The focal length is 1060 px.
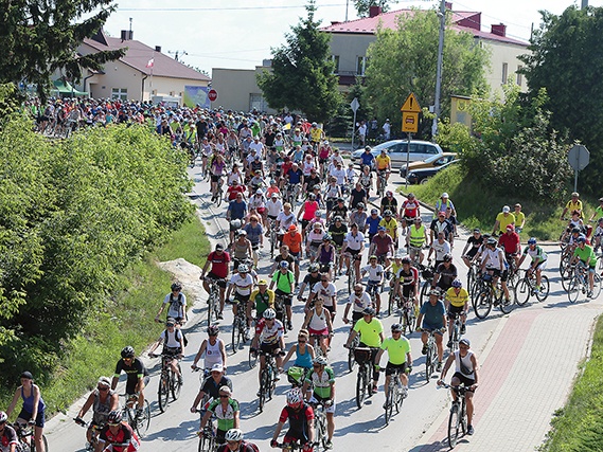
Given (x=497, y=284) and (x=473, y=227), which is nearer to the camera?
(x=497, y=284)

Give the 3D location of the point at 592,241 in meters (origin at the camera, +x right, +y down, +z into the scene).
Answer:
(8.42, 0.46, 30.69)

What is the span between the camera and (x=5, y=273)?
16.6 meters

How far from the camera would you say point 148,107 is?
189 feet

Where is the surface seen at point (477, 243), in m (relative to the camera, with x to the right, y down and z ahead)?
(4.08, 0.42, 24.66)

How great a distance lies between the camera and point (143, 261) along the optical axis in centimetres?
2737

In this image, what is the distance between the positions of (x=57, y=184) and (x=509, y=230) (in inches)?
425

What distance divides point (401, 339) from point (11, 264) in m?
6.29

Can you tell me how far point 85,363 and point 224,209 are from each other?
16.2m

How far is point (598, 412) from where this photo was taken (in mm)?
13963

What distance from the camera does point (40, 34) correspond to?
31.7m

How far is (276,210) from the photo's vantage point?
2817 cm

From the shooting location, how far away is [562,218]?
103 ft

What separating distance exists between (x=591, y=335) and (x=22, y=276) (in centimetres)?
1205

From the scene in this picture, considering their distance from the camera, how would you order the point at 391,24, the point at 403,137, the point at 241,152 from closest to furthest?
the point at 241,152 → the point at 403,137 → the point at 391,24

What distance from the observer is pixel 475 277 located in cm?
2430

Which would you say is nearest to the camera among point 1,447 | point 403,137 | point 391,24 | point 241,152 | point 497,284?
point 1,447

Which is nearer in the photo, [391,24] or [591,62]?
[591,62]

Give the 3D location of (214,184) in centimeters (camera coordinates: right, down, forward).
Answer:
(-289, -138, 3542)

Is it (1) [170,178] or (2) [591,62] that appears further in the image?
(2) [591,62]

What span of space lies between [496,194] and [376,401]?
68.7 feet

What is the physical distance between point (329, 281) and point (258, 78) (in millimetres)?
46407

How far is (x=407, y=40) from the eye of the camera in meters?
62.6
